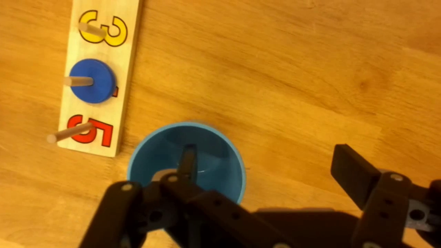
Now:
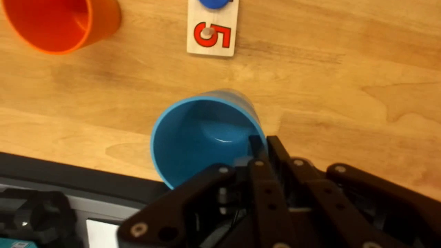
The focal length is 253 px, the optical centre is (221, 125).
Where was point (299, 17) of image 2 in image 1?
[197, 121]
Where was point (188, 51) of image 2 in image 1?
[58, 144]
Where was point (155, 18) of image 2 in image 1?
[25, 100]
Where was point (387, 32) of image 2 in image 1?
[294, 150]
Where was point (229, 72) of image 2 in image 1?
[113, 172]
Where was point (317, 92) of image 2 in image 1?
hidden
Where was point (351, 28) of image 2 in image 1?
[255, 140]
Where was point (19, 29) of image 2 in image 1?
out of view
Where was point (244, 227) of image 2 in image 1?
on the gripper
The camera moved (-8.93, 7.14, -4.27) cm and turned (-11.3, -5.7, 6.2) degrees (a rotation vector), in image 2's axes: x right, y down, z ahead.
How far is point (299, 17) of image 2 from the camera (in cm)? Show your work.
Match in image 1: (197, 121)
Lens distortion: small
Corrected for the turn = (197, 121) rotated by (11.3, 5.7, -6.2) degrees = (219, 72)
Disparity in x = 219 - 299 = -80 px
Pixels from centre = 219 - 221 = -2 px
Depth = (focal length · move right - pixels from centre · move ahead) / disparity = (253 · (-8.93) - (-2) · (-4.27)) / (-80) = (-2259.29 - 8.54) / (-80) = -2267.83 / (-80) = 28.3 cm
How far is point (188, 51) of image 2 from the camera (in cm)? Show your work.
Match in image 1: (58, 144)
Lens distortion: small
Corrected for the turn = (58, 144) rotated by (11.3, 5.7, -6.2) degrees = (92, 110)
Disparity in x = 92 - 188 = -96 px
Pixels from centre = 92 - 221 = -129 px
Depth = (focal length · move right - pixels from centre · move ahead) / disparity = (253 · (-8.93) - (-129) · (-4.27)) / (-96) = (-2259.29 - 550.83) / (-96) = -2810.12 / (-96) = 29.3 cm
